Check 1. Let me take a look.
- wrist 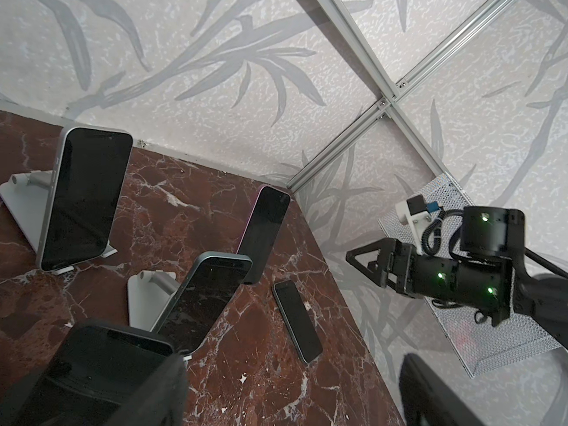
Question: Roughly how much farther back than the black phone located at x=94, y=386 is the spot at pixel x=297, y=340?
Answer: ~33.1 cm

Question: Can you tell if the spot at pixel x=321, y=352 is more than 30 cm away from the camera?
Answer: Yes

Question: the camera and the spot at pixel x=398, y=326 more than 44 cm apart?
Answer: Yes

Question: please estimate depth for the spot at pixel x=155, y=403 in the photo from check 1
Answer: ~7.7 cm

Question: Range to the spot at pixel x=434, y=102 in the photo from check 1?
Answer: ~73.2 cm

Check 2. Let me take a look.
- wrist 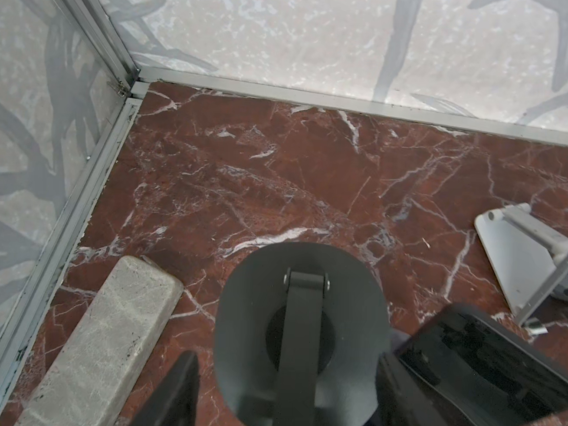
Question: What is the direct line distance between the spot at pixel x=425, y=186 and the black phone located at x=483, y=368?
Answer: ~23.4 cm

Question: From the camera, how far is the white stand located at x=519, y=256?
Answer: ~31.0 cm

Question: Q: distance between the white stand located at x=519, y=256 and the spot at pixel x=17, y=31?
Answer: ~58.7 cm

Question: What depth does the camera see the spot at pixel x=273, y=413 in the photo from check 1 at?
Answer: ~43.4 cm

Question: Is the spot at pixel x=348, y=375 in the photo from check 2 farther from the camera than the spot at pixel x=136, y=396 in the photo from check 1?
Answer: Yes

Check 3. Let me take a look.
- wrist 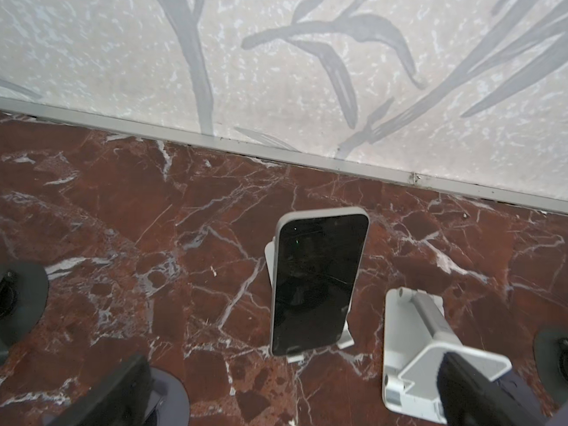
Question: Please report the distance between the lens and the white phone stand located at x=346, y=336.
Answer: ~29.3 cm

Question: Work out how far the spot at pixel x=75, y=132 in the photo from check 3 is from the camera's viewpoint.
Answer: ~40.4 cm

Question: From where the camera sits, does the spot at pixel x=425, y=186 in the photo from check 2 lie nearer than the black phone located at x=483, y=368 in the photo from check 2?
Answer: No

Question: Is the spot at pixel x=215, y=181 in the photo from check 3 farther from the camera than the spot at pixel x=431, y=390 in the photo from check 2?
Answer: Yes

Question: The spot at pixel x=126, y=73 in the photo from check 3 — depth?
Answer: ~38.1 cm

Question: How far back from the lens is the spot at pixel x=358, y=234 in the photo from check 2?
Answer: ~33.9 cm

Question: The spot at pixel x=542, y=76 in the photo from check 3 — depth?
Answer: ~30.2 cm

